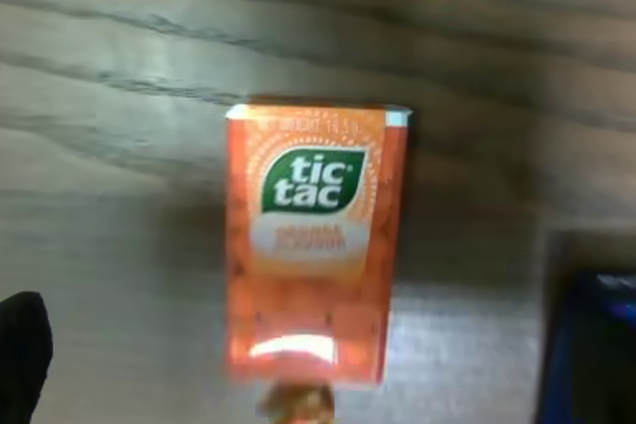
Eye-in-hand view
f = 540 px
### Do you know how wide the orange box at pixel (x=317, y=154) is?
Just about 3.7cm.

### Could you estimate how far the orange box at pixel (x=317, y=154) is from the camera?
Approximately 11.3cm.

